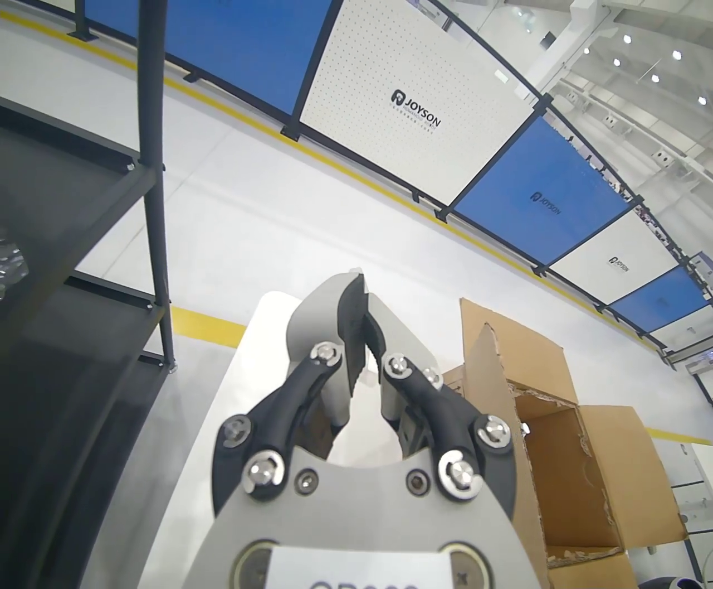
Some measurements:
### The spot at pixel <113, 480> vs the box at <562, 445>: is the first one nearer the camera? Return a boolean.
false

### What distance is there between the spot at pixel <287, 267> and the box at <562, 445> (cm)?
approximately 118.7 cm

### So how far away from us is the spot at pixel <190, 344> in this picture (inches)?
approximately 36.0 in

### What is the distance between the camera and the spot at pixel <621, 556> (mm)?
approximately 318 mm

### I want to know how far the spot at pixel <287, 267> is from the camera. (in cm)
approximately 130.3 cm

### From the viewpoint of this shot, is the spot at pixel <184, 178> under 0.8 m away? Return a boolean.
false

